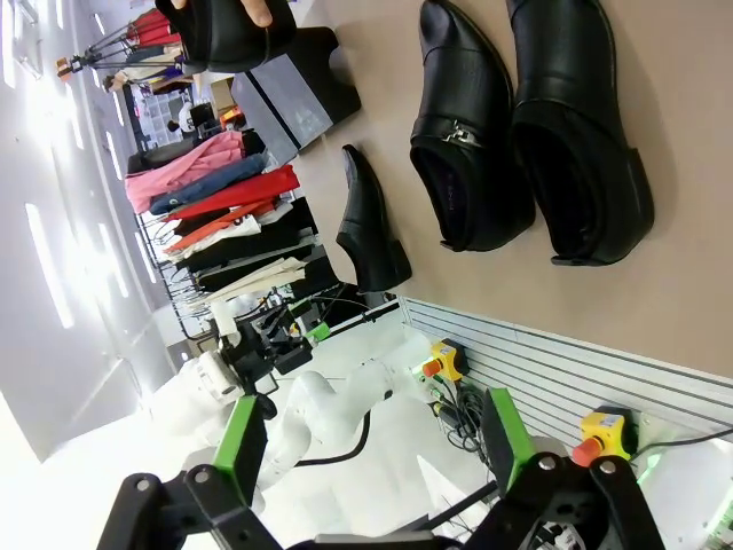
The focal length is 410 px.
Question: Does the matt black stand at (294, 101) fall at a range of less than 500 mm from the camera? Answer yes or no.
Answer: No.

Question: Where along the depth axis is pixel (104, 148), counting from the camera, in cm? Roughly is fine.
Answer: It's 539 cm away.

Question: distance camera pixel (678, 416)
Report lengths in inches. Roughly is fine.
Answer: 18 in from the camera.

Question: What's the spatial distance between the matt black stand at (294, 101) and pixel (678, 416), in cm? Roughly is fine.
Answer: 81 cm

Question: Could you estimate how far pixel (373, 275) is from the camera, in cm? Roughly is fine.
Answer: I'd estimate 73 cm.

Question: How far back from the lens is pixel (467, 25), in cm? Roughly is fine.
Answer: I'd say 35 cm.

